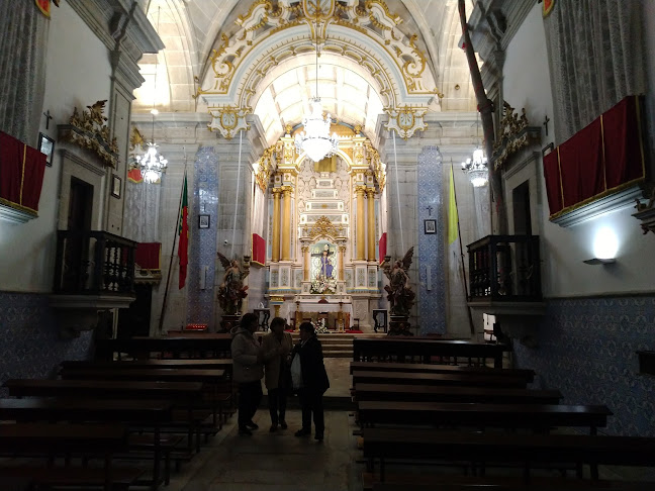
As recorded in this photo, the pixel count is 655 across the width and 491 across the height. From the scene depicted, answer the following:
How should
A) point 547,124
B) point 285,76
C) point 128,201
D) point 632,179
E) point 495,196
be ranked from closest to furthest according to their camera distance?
point 632,179, point 547,124, point 495,196, point 128,201, point 285,76

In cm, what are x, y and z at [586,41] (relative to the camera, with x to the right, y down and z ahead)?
(278, -219, 498)

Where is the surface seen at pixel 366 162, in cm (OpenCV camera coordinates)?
(157, -337, 1875)

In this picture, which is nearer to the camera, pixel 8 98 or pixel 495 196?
pixel 8 98

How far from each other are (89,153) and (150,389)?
4.69m

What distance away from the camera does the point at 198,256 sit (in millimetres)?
12625

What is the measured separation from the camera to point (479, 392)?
409cm

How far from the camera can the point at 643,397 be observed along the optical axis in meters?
4.03

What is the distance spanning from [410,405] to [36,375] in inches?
196

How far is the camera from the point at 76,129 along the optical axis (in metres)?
6.61

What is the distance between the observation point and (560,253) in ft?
19.1

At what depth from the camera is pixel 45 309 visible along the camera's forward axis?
616cm

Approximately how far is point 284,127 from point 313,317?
26.0 ft

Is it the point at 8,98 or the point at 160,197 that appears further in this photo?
the point at 160,197

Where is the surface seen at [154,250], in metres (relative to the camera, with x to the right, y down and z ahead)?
(-4.68, 0.12, 12.53)

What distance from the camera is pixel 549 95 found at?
6.24 metres

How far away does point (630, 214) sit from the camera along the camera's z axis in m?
4.34

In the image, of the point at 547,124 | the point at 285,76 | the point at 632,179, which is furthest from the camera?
the point at 285,76

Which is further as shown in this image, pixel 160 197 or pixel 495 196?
pixel 160 197

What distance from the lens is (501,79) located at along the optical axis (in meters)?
7.95

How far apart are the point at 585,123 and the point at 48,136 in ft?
22.0

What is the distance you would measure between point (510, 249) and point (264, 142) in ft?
32.9

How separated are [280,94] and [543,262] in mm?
12081
